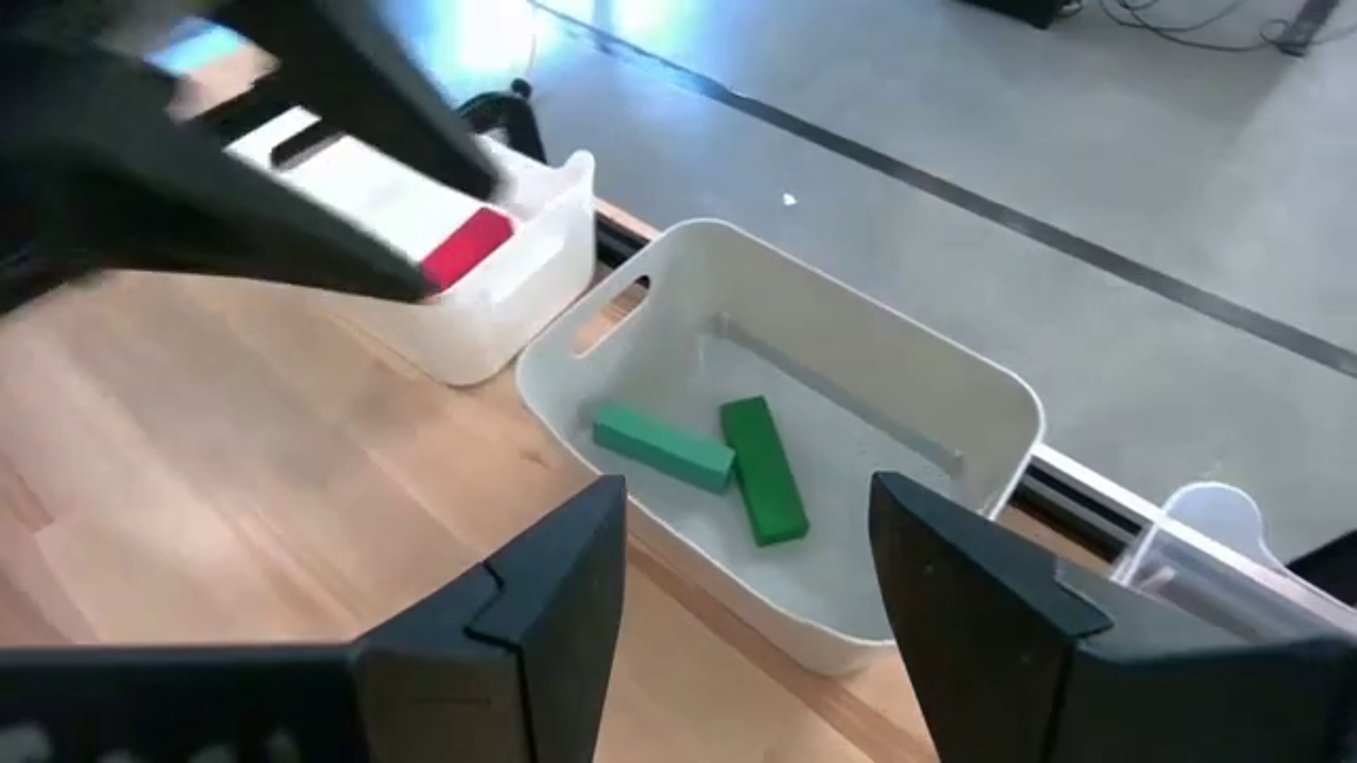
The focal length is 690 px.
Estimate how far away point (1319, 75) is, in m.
2.21
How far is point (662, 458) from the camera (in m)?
0.34
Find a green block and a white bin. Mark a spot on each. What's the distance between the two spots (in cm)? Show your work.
Green block: at (675, 452), depth ≈ 33.4 cm
White bin: at (887, 401), depth ≈ 35.2 cm
Difference across the image ≈ 11.1 cm
Depth difference = 35.2 - 33.4 = 1.8 cm
Distance = √(difference across the image² + depth difference²) = √(11.1² + 1.8²) = 11.2 cm
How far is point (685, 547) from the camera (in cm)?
27.7
